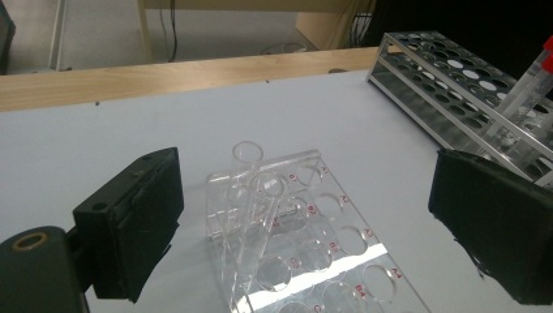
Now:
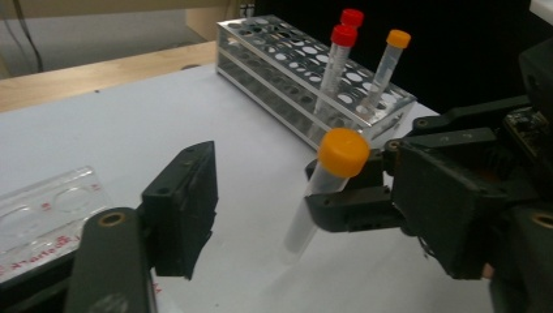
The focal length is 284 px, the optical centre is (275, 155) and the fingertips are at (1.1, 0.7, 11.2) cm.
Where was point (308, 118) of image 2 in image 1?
[477, 143]
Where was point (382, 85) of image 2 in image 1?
out of view
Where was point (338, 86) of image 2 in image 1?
[516, 117]
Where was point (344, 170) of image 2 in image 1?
out of view
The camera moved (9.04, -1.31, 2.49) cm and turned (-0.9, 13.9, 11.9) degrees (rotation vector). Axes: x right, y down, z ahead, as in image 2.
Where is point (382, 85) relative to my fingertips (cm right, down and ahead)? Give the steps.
Same point in image 1: out of view, so can't triangulate
Depth by eye ≈ 31.6 cm
Right of the camera ≈ 12.1 cm
Down from the camera ≈ -7.9 cm
Offset = (right, down, depth) − fingertips = (12.1, -7.9, 31.6) − (1.1, 0.7, 11.2) = (11.0, -8.6, 20.4) cm
Between the fingers? no
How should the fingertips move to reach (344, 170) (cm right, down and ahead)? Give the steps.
Same point in image 1: out of view, so can't triangulate
Depth by eye ≈ 11.9 cm
Right of the camera = (x − centre x) × depth ÷ focal length = (344 − 275) × 11.9 ÷ 284 = 2.9 cm
Down from the camera = (y − centre y) × depth ÷ focal length = (170 − 155) × 11.9 ÷ 284 = 0.6 cm
Offset = (right, down, depth) − fingertips = (2.9, 0.6, 11.9) − (1.1, 0.7, 11.2) = (1.8, -0.1, 0.7) cm
Between the fingers? maybe
